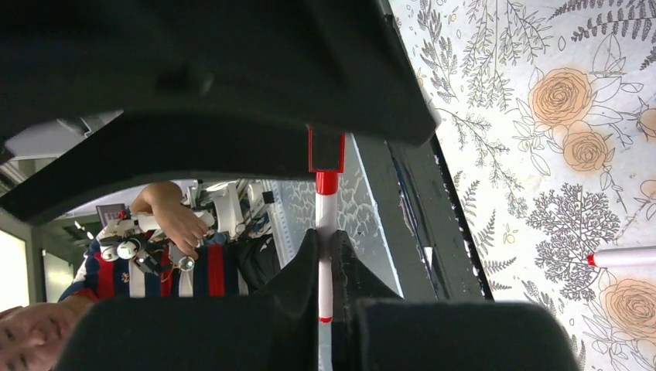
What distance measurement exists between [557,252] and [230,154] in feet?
0.807

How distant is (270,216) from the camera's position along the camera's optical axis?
80.6 cm

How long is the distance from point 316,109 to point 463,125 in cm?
25.7

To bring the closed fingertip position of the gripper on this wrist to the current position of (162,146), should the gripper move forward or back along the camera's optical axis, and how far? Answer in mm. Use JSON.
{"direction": "back", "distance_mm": 21}

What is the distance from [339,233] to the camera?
0.419ft

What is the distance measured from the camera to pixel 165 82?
0.061 metres

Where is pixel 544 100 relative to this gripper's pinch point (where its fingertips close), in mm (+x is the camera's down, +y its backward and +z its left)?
(-83, -91, -155)

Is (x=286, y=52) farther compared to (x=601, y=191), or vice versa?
(x=601, y=191)

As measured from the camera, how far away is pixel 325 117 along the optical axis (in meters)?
0.086

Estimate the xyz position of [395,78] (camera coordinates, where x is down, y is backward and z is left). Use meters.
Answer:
(-0.032, -0.097, -0.019)

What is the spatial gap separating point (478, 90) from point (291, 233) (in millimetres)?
523

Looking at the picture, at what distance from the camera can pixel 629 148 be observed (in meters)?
0.202

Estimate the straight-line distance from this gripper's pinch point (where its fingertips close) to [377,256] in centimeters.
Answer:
31.4

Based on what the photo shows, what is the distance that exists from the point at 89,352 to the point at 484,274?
33.2cm

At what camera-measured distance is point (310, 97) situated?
7.9 cm

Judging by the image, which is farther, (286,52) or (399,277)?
(399,277)

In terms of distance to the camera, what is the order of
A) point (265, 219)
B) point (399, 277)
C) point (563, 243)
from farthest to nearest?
point (265, 219), point (399, 277), point (563, 243)

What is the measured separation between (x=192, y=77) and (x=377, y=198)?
38.0cm

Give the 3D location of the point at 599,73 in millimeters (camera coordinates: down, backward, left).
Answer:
(-73, -210, -170)

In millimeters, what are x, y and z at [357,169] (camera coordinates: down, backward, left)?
(-27, -463, -36)

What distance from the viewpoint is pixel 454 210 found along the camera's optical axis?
1.076ft

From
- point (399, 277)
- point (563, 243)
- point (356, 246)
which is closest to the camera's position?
point (563, 243)

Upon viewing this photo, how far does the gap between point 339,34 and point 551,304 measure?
274 mm

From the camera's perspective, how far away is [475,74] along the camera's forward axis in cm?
28.6

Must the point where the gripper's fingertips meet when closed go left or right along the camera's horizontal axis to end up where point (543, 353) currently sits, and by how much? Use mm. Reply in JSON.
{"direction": "right", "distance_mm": 20}

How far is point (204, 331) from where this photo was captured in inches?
1.24

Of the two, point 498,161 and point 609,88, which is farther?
point 498,161
